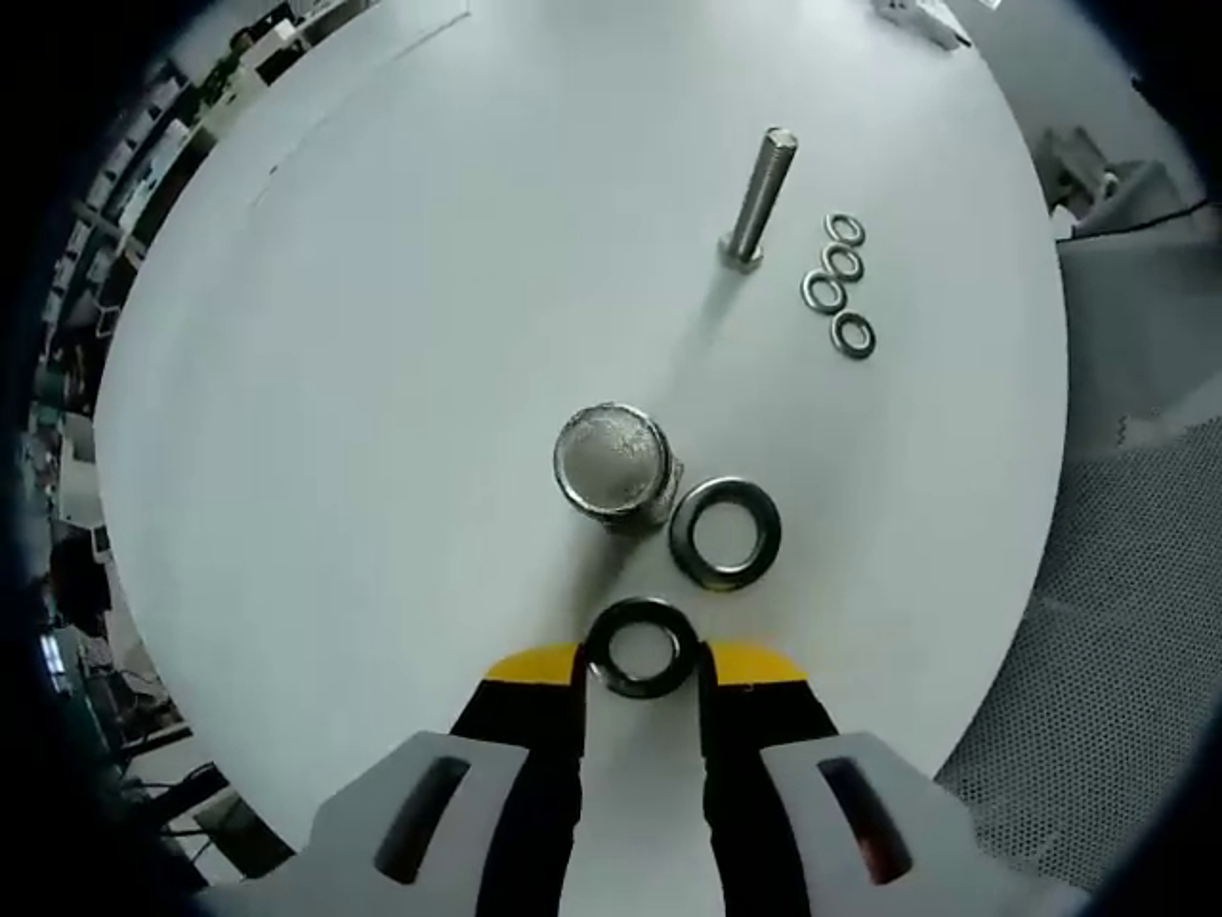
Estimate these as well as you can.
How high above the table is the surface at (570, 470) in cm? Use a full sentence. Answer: The surface at (570, 470) is 6.4cm above the table.
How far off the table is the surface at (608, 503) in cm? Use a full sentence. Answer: Relative to the table, the height of the surface at (608, 503) is 6.4cm.
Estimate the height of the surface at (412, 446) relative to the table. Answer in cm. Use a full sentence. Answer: Measured up from the table, the surface at (412, 446) is at 0.0cm.
